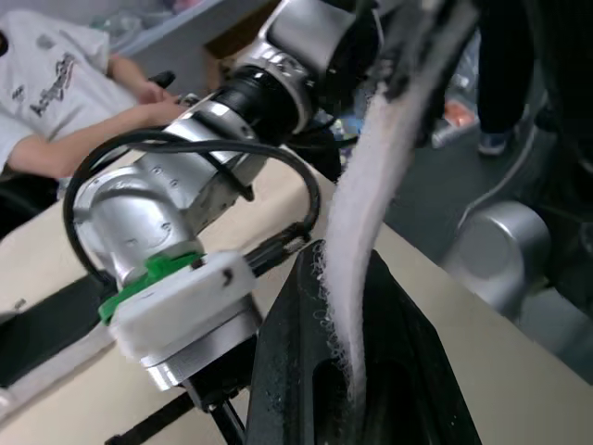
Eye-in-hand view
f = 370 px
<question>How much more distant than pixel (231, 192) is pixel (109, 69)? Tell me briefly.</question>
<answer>Relative to the camera, pixel (109, 69) is deeper than pixel (231, 192) by 31.8 in.</answer>
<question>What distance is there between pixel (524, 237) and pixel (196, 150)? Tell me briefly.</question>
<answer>As the crow flies, pixel (524, 237) to pixel (196, 150) is 12.5 in.</answer>
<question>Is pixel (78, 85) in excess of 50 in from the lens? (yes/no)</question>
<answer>no</answer>
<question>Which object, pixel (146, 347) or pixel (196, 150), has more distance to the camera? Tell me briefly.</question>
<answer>Depth comparison of pixel (146, 347) and pixel (196, 150): the farther is pixel (196, 150).</answer>
